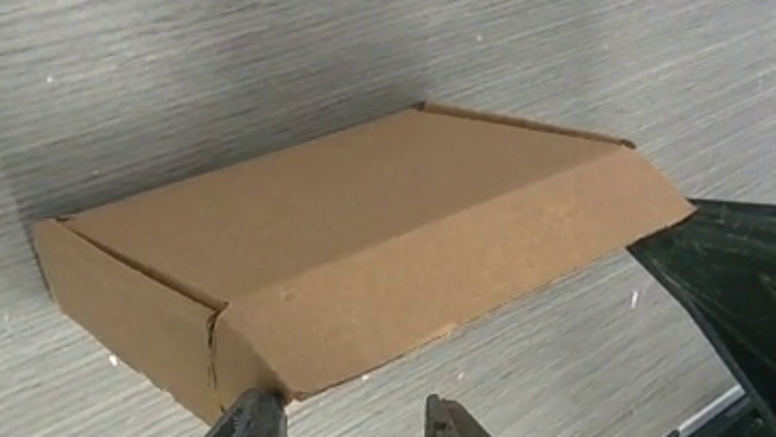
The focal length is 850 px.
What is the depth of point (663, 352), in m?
0.427
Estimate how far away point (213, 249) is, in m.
0.182
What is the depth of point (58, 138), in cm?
21.0
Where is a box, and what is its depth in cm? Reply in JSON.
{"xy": [288, 270], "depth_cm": 16.5}
